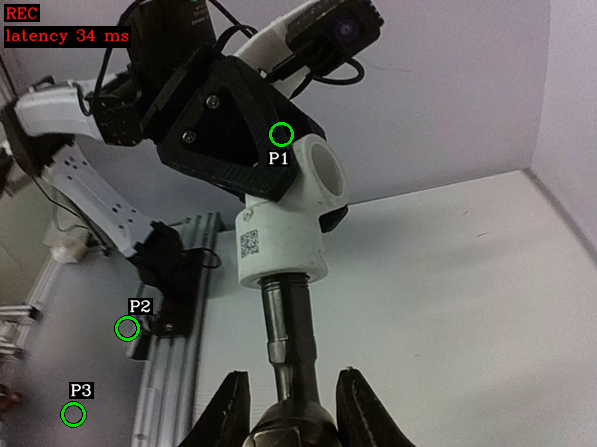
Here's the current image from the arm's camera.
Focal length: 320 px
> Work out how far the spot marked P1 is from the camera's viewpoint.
5.0 inches
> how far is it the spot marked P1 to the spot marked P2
22.8 inches
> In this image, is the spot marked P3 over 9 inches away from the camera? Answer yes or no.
yes
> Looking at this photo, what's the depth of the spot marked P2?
21.7 inches
